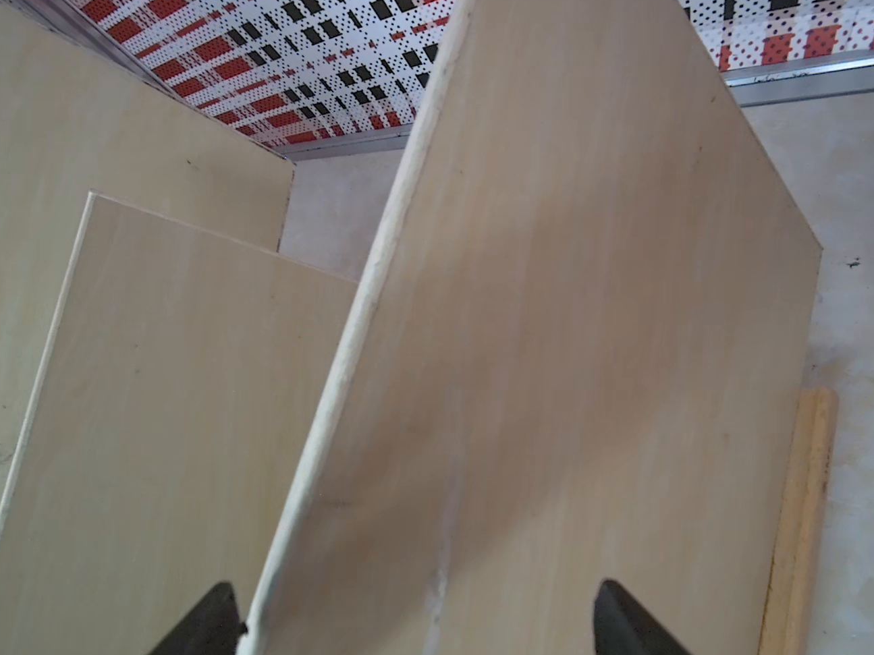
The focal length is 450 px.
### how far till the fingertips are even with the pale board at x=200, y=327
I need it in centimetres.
18 centimetres

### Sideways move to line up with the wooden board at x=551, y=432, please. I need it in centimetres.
5 centimetres to the right

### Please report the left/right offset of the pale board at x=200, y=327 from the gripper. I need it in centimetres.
12 centimetres to the left

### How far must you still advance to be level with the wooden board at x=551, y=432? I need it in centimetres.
6 centimetres

